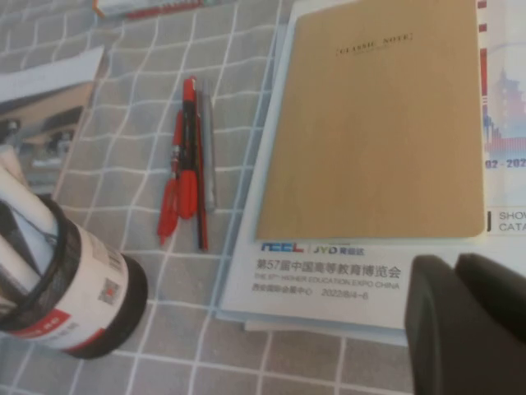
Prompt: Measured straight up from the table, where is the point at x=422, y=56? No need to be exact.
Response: Around 28 mm

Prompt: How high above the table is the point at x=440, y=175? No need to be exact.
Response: Around 27 mm

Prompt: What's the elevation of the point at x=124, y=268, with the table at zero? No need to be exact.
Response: Around 32 mm

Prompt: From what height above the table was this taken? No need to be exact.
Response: Around 301 mm

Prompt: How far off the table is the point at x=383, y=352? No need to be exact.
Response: Around 0 mm

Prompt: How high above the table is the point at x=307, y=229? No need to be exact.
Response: Around 24 mm

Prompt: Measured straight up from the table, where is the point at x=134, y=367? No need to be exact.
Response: Around 0 mm

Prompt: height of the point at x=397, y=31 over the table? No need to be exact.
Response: Around 28 mm

